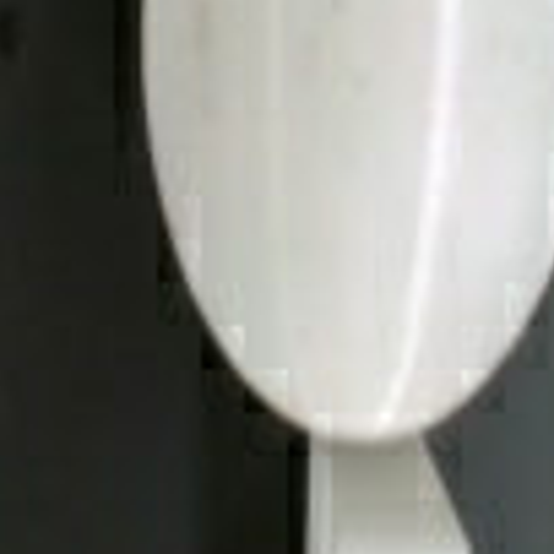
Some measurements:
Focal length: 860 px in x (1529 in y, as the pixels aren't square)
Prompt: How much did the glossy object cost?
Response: The photo can't tell me its price.

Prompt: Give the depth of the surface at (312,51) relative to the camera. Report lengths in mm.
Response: 100 mm

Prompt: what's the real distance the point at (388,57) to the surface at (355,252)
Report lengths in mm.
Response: 14 mm

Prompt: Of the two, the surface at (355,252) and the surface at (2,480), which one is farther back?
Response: the surface at (2,480)

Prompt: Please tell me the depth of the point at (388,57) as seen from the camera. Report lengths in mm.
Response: 98 mm

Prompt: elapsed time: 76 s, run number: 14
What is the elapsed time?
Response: 76 s

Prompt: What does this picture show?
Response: It is a blurry close-up of a smooth, glossy, pale object with a rounded lower end, with a lighter piece extending below it, against a dark background.

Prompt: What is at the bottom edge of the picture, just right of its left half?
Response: It's a pale, whitish piece that widens toward the bottom, but I can't tell what it belongs to.

